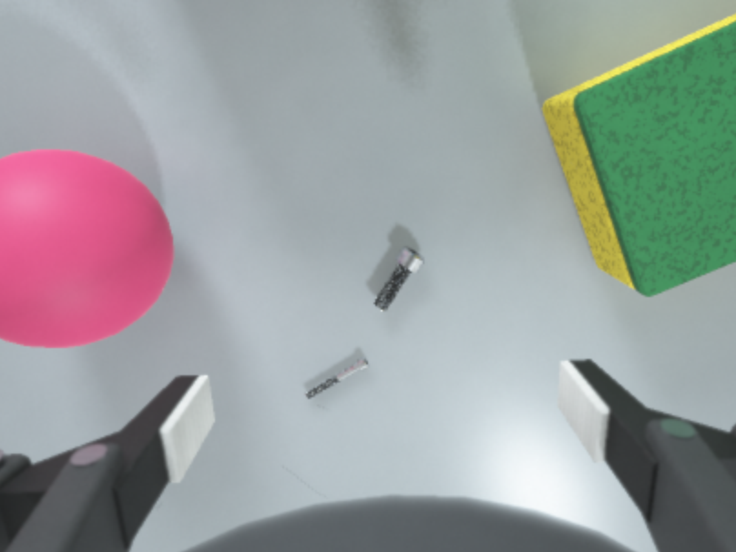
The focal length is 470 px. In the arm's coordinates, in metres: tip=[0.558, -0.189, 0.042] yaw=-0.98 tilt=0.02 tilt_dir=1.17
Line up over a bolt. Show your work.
Bolt: at (399, 276)
Spot straight below the gripper: (385, 291)
Gap right in the picture ≈ 0.005 m
Gap up in the picture ≈ 0.005 m
Picture right, in the arm's axes = (cos(yaw), sin(yaw)) = (cos(-0.98), sin(-0.98)) = (0.557, -0.830)
Picture up, in the arm's axes = (-sin(yaw), cos(yaw)) = (0.830, 0.557)
Move = gap right * picture right + gap up * picture up = 0.005 * (0.557, -0.830) + 0.005 * (0.830, 0.557) = (0.007, -0.001) m
Goal = tip + move = (0.558, -0.189) + (0.007, -0.001) = (0.565, -0.190) m
Distance to move = sqrt(0.007^2 + (-0.001)^2) = 0.007 m
Lined up before the move (within 0.02 m)? 0.007 < 0.02, so yes
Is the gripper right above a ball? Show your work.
Ball: at (51, 248)
Spot straight below the gripper: (385, 291)
Gap right in the picture ≈ -0.080 m
Gap up in the picture ≈ 0.028 m
Picture right, in the arm's axes = (cos(yaw), sin(yaw)) = (cos(-0.98), sin(-0.98)) = (0.557, -0.830)
Picture up, in the arm's axes = (-sin(yaw), cos(yaw)) = (0.830, 0.557)
Move = gap right * picture right + gap up * picture up = -0.080 * (0.557, -0.830) + 0.028 * (0.830, 0.557) = (-0.021, 0.082) m
Goal = tip + move = (0.558, -0.189) + (-0.021, 0.082) = (0.537, -0.107) m
Distance to move = sqrt((-0.021)^2 + 0.082^2) = 0.085 m
Lined up (within 0.02 m)? 0.085 >= 0.02, so no
